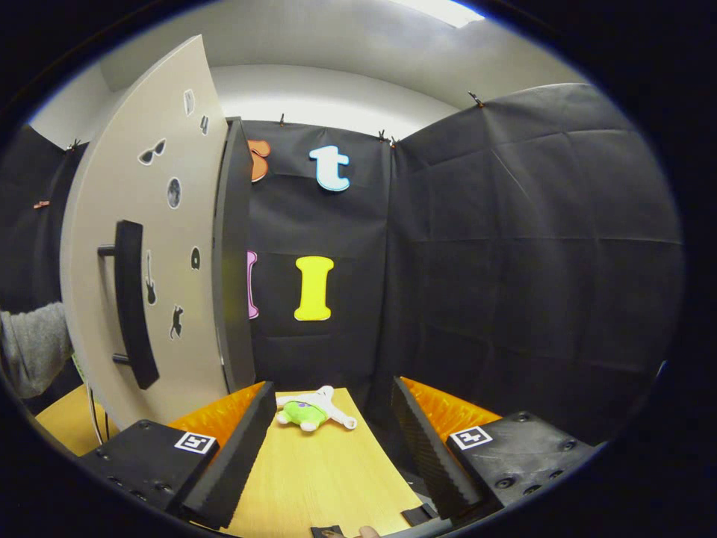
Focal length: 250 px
### Based on this photo, what's the distance between the dark vertical handle at (133, 298) and point (500, 169)?
904 millimetres

### For point (500, 169) and the dark vertical handle at (133, 298), which is farther from the camera?
point (500, 169)

### Point (399, 118) is how far from the camera?
1164 millimetres

### Distance of point (333, 284) from the lens?
993 millimetres

### Verify: point (205, 271) has smaller depth from the camera than point (369, 221). Write 1 for yes and 0 for no.
1

